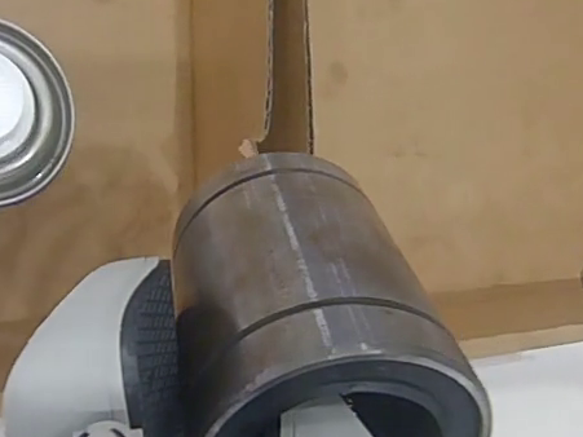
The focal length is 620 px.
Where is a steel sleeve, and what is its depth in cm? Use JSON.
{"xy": [314, 329], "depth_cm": 10.4}
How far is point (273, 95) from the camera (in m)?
0.203
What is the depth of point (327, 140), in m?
0.274
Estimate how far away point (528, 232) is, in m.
0.317
